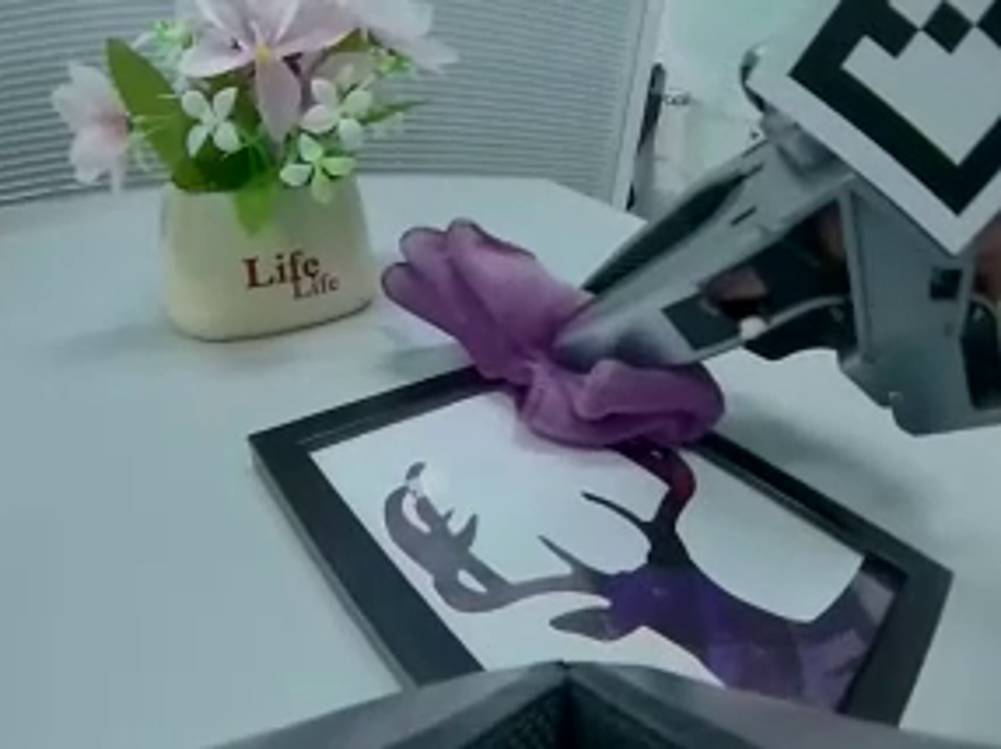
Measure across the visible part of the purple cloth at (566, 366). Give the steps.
True span ≈ 14.0 cm
Opposite edges: (399, 254), (681, 443)
Span in pixels = √((681 - 399)² + (443 - 254)²) = 339 px
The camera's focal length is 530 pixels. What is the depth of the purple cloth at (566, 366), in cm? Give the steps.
Distance = focal length × true span / span in pixels = 530 × 14.0 / 339 = 21.9 cm
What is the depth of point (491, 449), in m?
0.192
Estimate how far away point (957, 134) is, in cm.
9.1
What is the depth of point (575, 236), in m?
0.522
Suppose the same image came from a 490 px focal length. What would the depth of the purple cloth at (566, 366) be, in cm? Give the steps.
Distance = focal length × true span / span in pixels = 490 × 14.0 / 339 = 20.2 cm
